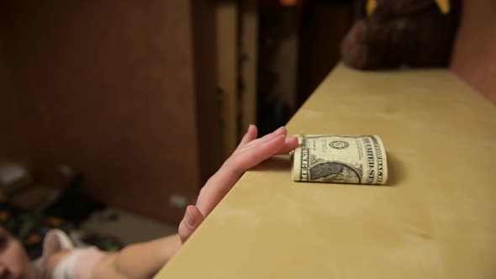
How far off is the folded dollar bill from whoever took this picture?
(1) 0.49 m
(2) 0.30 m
(2) 0.30 m
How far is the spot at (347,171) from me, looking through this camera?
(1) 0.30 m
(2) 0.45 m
(1) 0.30 m
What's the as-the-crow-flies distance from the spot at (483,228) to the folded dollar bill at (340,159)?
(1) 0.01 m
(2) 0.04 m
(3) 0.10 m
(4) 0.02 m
(3) 0.10 m
